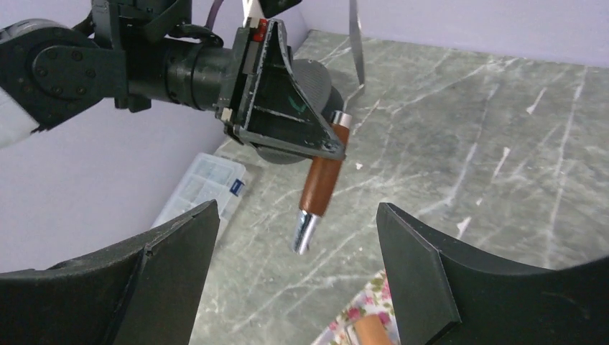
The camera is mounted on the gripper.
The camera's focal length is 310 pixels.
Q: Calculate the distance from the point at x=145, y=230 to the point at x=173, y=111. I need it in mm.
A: 262 millimeters.
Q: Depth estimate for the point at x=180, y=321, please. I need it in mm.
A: 108 millimeters.
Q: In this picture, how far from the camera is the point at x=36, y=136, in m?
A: 0.475 meters.
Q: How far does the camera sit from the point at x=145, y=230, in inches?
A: 25.9 inches.
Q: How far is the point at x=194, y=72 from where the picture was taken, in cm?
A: 25.5 centimeters.
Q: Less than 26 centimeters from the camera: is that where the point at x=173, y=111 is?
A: No.
